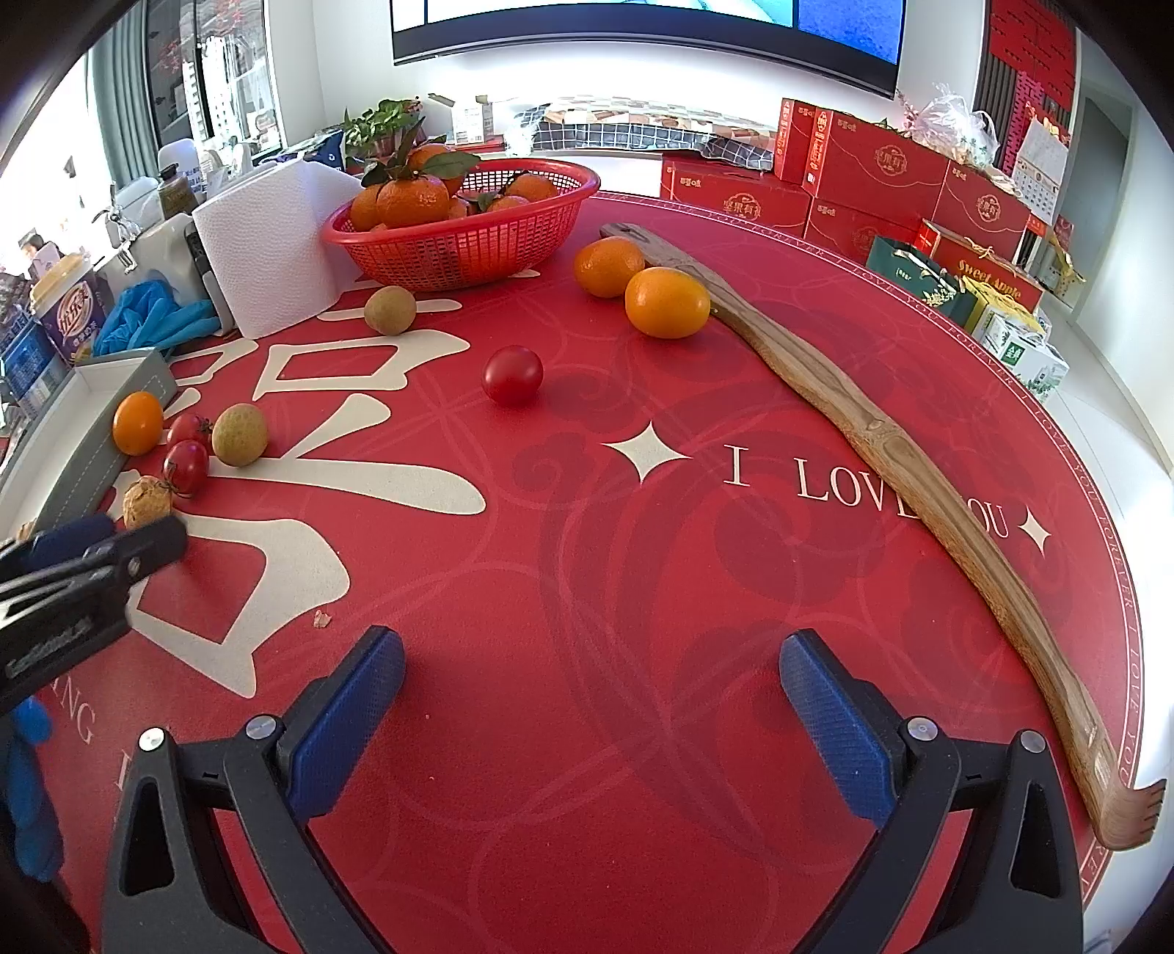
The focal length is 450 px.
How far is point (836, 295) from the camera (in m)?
0.242
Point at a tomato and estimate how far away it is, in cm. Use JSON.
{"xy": [513, 376], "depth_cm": 15.8}
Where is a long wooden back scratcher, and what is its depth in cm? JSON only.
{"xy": [866, 439], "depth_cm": 15.0}
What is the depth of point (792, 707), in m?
0.103
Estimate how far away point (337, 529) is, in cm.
13.5
